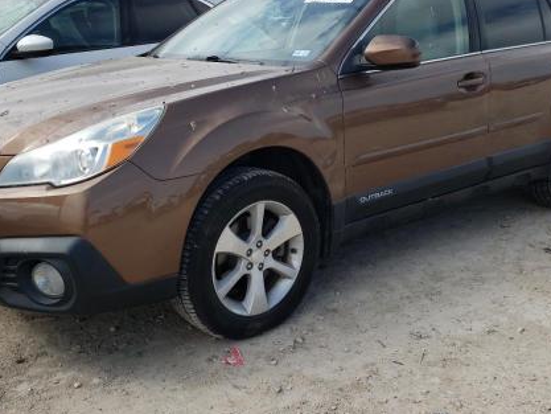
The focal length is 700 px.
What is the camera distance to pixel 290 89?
3.21m

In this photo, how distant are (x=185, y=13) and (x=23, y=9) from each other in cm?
139

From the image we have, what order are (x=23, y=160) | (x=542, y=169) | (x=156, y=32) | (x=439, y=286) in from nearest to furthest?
(x=23, y=160)
(x=439, y=286)
(x=542, y=169)
(x=156, y=32)

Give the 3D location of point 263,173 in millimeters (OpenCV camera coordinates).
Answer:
(-52, -146, 3081)

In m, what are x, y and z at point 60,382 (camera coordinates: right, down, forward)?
(-0.88, 0.72, 2.93)

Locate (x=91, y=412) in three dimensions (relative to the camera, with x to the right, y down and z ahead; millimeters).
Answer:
(-697, 776, 2732)

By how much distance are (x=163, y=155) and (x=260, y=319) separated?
0.91 m

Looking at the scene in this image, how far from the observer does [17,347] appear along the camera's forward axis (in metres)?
3.21

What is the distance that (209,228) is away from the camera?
9.55 ft

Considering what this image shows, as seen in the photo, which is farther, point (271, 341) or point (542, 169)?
point (542, 169)

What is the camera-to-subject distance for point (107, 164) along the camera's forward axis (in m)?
2.71

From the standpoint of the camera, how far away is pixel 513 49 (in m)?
4.27

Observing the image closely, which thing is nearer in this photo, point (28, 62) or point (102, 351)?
point (102, 351)

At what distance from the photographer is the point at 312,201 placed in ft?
11.4

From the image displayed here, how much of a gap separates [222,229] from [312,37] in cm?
121

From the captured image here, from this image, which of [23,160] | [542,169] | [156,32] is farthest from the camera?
[156,32]

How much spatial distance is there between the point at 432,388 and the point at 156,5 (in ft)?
14.5

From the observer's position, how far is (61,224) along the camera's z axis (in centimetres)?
267

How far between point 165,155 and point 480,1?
7.80 feet

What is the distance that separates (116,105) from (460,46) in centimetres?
208

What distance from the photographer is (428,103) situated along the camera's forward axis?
3.76 metres

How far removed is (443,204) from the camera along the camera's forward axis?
4035 mm
